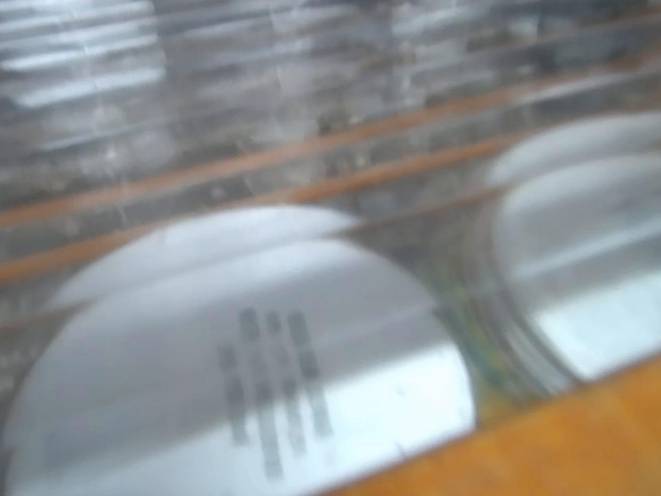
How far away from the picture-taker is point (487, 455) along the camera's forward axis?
0.531 feet

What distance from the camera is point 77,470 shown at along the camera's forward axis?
0.08 metres

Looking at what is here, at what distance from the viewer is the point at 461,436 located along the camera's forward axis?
17.1cm

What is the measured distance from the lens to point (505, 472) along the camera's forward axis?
16.0 centimetres

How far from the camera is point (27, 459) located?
0.14m

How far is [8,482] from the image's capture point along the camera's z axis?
0.432 feet
